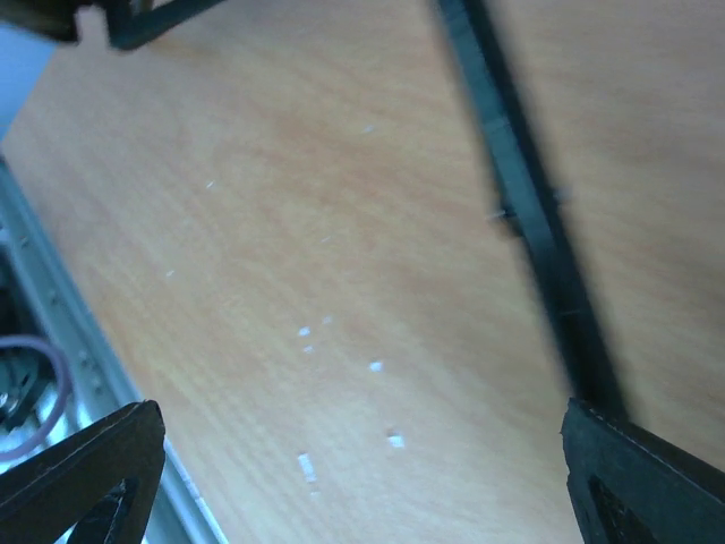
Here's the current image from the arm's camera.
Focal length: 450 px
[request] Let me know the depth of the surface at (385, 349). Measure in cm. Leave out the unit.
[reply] 19.1
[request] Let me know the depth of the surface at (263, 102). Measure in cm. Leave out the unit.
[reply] 27.7
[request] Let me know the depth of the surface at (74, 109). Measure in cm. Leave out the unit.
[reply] 42.1
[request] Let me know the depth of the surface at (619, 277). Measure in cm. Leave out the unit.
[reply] 15.3
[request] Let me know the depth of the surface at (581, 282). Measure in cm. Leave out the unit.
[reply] 9.4
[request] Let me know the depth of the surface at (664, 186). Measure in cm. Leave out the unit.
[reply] 15.3
